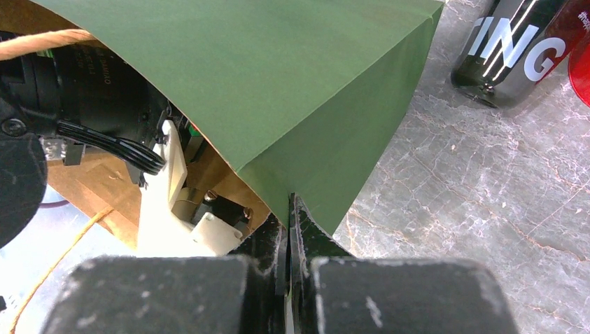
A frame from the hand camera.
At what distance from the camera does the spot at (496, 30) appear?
Its depth is about 24.5 cm.
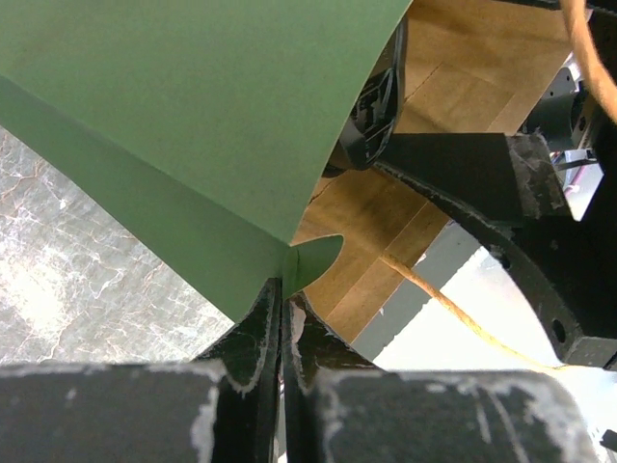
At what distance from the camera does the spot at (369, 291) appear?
Its depth is about 17.8 cm.
